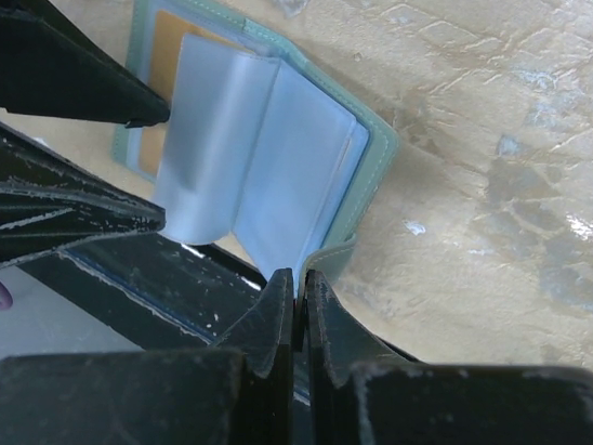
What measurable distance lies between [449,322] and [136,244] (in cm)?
19.7

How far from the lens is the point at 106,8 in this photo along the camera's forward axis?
0.710 ft

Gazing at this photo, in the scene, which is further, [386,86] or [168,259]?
[168,259]

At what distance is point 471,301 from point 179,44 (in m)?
0.182

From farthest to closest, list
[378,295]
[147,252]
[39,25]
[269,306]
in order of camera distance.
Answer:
[147,252]
[378,295]
[39,25]
[269,306]

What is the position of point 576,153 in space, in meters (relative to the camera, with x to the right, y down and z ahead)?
(0.108, -0.027, 0.160)

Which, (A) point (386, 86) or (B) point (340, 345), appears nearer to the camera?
(B) point (340, 345)

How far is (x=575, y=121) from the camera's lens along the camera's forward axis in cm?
15.6

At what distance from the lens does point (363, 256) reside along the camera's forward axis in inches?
8.57

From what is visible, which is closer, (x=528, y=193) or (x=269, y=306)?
(x=269, y=306)

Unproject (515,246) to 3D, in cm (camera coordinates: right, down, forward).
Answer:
(9.7, 1.1, 18.5)

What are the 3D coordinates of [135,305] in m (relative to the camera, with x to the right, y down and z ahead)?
(-0.113, 0.059, 0.301)

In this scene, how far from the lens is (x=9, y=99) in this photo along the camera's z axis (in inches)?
7.03

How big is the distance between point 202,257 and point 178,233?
50mm

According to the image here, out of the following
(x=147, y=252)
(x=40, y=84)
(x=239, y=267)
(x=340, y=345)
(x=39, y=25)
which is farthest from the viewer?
(x=147, y=252)

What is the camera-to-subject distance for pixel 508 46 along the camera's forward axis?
15.5 cm

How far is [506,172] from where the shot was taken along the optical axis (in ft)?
0.569

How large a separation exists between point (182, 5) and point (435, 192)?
0.463ft

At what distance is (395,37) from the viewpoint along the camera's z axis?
169 millimetres

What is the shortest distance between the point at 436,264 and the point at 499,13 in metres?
0.109

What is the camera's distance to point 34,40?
15.6cm

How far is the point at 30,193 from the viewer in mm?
128

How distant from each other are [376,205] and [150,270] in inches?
6.38
